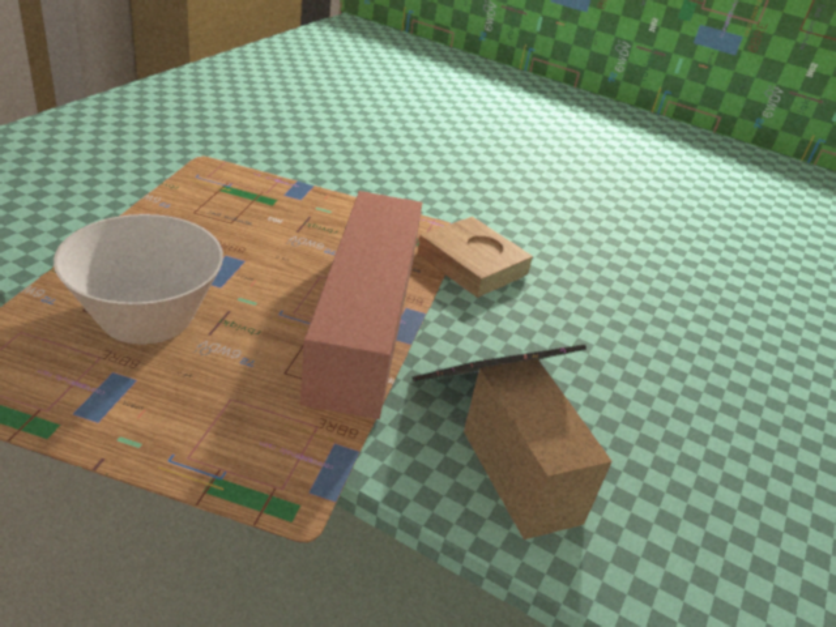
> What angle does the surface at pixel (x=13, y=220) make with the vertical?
90 degrees
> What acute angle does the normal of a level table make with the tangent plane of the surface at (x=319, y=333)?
90 degrees
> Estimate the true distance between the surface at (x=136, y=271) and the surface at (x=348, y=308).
8.3 inches
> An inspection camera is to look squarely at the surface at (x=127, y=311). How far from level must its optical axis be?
23 degrees
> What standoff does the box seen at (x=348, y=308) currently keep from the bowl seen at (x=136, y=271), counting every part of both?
3.3 inches
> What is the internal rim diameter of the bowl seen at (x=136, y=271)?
4.8 inches
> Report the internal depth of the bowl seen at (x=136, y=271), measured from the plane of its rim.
2.3 inches
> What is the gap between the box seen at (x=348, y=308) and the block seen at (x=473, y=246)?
0.4 inches
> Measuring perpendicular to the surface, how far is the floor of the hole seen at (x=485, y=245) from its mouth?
0.2 inches
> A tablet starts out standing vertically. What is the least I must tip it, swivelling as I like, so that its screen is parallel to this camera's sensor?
37 degrees
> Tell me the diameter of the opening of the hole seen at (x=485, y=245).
1.5 inches
